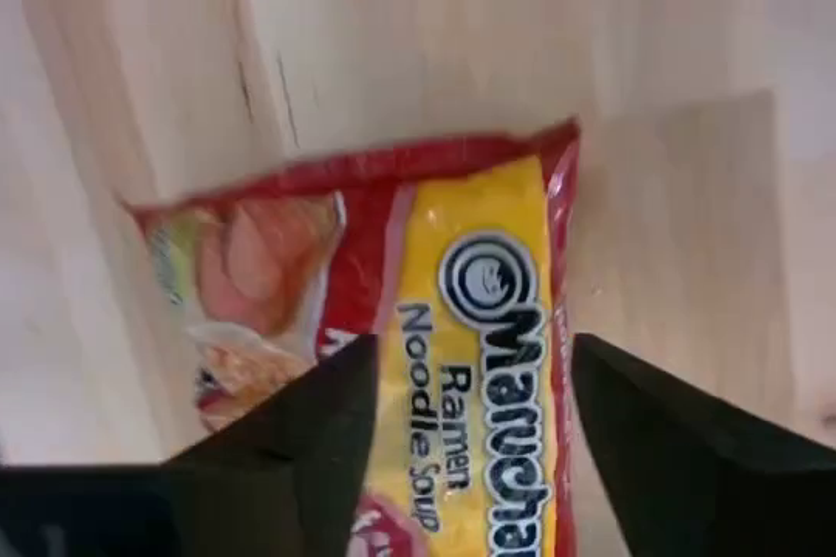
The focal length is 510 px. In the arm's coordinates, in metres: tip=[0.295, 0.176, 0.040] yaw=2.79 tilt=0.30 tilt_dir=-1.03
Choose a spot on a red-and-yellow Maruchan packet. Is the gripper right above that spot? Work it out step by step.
Red-and-yellow Maruchan packet: at (414, 294)
Spot straight below the gripper: (496, 342)
Offset right in the picture ≈ -0.020 m
Offset up in the picture ≈ 0.011 m
Picture right, in the arm's axes = (cos(yaw), sin(yaw)) = (cos(2.79), sin(2.79)) = (-0.939, 0.344)
Picture up, in the arm's axes = (-sin(yaw), cos(yaw)) = (-0.344, -0.939)
Move = offset right * picture right + offset up * picture up = -0.020 * (-0.939, 0.344) + 0.011 * (-0.344, -0.939) = (0.015, -0.017) m
Target = tip + move = (0.295, 0.176) + (0.015, -0.017) = (0.310, 0.159) m
Distance to move = sqrt(0.015^2 + (-0.017)^2) = 0.023 m
Lined up (within 0.02 m)? 0.023 >= 0.02, so no
